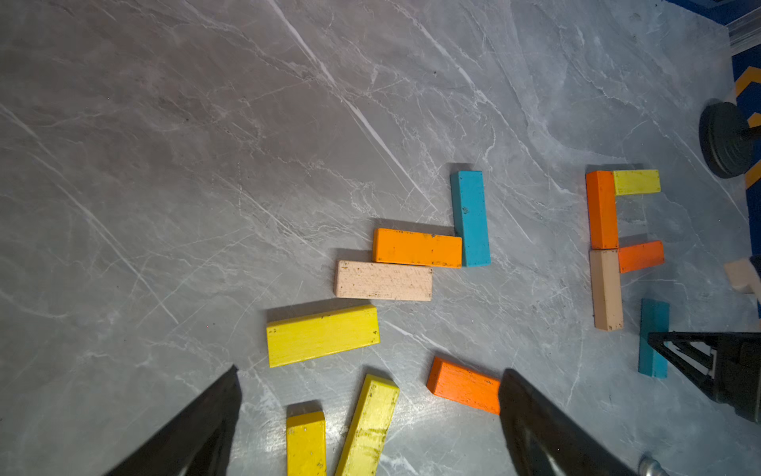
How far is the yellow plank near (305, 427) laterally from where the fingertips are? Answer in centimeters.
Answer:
Left 5.1 centimeters
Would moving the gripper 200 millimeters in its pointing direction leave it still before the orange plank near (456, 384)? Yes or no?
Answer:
No
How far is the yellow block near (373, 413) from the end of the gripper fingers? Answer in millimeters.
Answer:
153 millimeters
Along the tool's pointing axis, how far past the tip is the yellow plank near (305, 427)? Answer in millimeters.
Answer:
57 millimeters
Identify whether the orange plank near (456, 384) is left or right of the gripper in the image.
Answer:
Right
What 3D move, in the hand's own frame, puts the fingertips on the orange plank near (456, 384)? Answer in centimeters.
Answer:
Right 7.7 centimeters, down 13.8 centimeters and forward 9.8 centimeters
